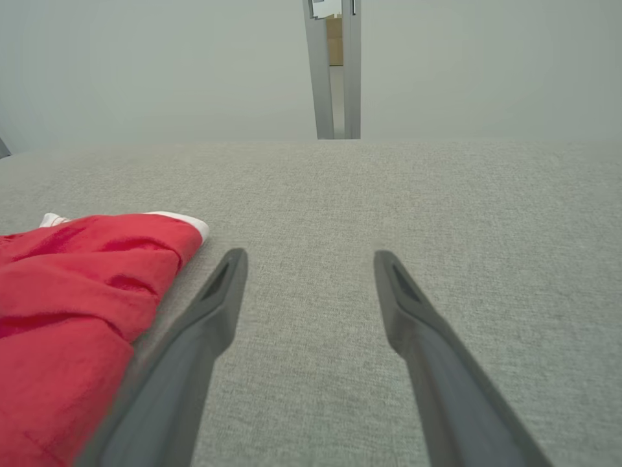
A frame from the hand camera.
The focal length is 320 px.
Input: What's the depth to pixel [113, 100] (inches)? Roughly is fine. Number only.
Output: 29
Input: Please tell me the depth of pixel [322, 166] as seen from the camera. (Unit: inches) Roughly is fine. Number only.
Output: 13
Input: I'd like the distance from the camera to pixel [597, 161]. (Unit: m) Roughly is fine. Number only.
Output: 0.30
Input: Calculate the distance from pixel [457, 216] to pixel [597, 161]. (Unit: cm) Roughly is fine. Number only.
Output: 18
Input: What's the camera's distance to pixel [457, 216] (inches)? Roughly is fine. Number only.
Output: 10
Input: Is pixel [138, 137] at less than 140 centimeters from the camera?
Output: yep
